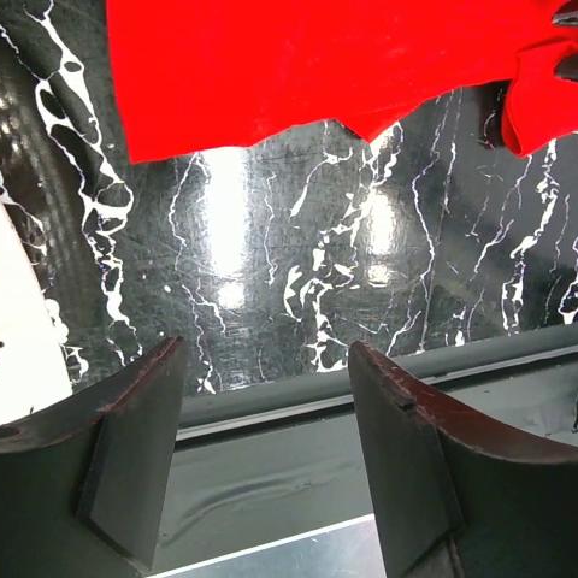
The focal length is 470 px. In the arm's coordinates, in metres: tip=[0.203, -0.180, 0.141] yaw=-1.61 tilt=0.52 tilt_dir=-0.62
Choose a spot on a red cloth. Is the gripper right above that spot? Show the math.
Red cloth: at (214, 72)
Where the gripper would land: (199, 231)
Offset right in the image ≈ 0.010 m
Offset up in the image ≈ 0.081 m
Image right, in the arm's axes = (cos(yaw), sin(yaw)) = (cos(-1.61), sin(-1.61)) = (-0.039, -0.999)
Image up, in the arm's axes = (-sin(yaw), cos(yaw)) = (0.999, -0.039)
Move = offset right × image right + offset up × image up = 0.010 × (-0.039, -0.999) + 0.081 × (0.999, -0.039) = (0.081, -0.013) m
New position = tip + move = (0.203, -0.180) + (0.081, -0.013) = (0.284, -0.193) m
Length of the move = √(0.081² + (-0.013)²) = 0.082 m
Lined up (within 0.02 m)? 0.082 ≥ 0.02, so no
